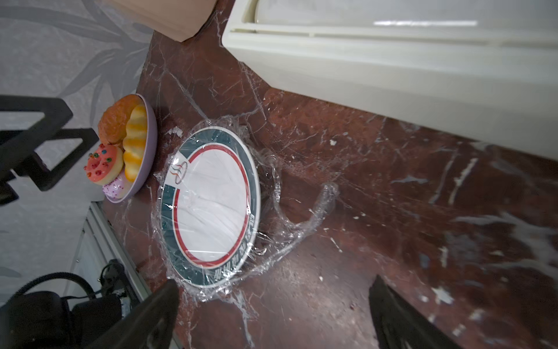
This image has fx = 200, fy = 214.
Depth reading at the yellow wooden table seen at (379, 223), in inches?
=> Not in the image
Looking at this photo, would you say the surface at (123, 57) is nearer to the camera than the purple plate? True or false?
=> False
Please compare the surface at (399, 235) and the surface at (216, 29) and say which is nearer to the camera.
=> surface at (399, 235)
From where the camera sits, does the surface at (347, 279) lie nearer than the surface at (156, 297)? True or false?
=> False
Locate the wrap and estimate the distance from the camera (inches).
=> (323, 199), 7.1 in
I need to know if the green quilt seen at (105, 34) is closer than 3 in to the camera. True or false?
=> No green quilt visible
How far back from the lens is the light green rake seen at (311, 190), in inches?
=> No light green rake in view
